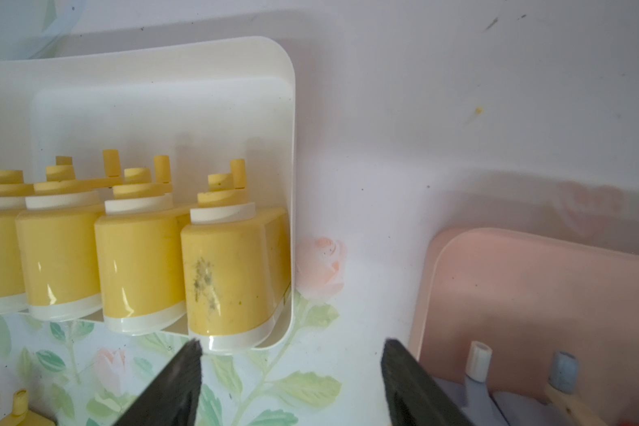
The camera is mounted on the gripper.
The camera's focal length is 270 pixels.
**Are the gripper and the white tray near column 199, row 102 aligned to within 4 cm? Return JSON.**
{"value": false}

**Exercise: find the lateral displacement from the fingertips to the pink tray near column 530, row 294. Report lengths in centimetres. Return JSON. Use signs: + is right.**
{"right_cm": 15.6}

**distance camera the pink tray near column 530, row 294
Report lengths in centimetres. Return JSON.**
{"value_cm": 17.9}

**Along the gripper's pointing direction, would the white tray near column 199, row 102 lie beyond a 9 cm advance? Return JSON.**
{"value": true}

